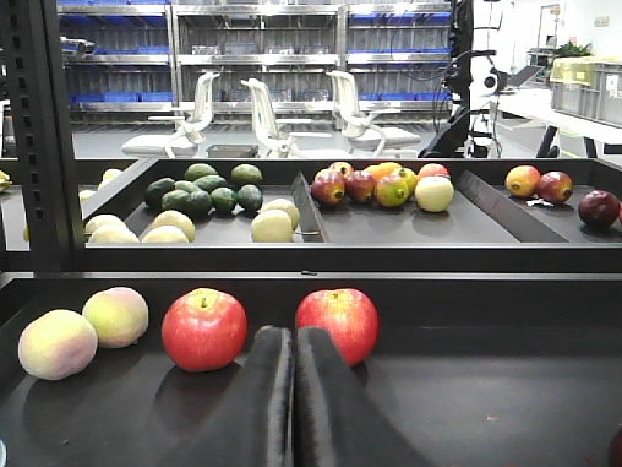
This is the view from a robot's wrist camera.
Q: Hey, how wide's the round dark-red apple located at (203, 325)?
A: I'd estimate 9.5 cm.
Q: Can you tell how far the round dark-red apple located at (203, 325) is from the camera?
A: About 67.3 cm from the camera.
